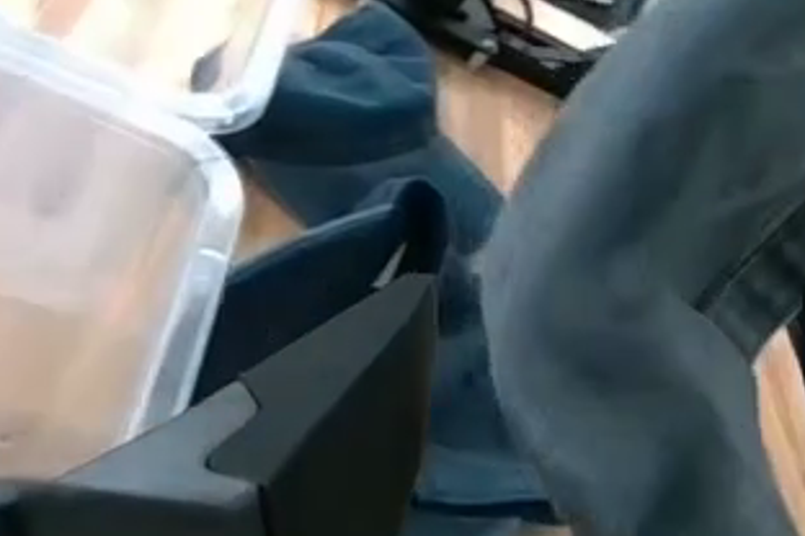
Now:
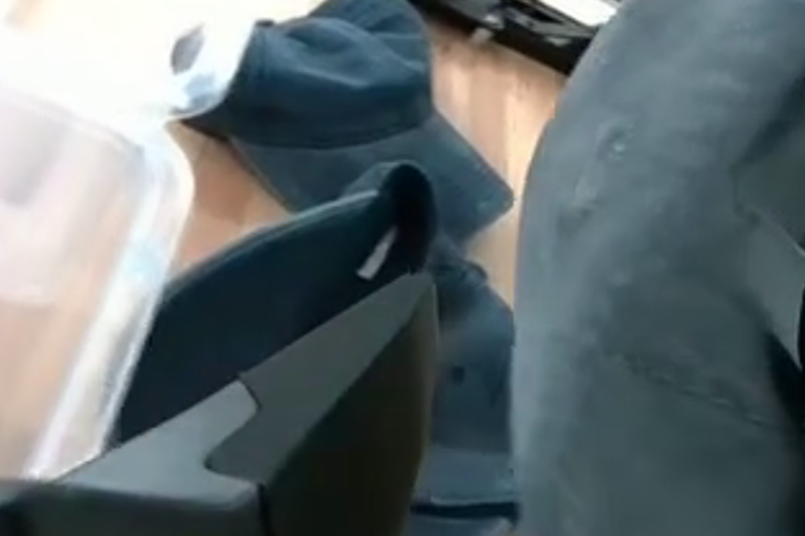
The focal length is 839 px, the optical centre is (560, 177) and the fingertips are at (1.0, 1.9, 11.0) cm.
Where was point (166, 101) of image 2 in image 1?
[212, 116]
